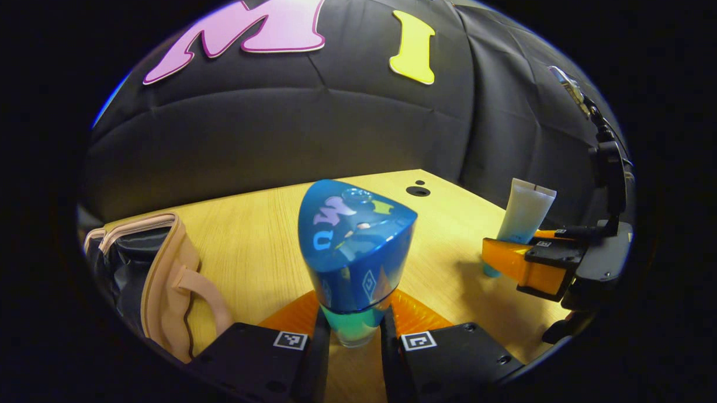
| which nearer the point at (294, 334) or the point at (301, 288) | point at (294, 334) |
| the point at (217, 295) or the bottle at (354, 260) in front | bottle at (354, 260) |
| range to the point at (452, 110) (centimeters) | 44.0 |
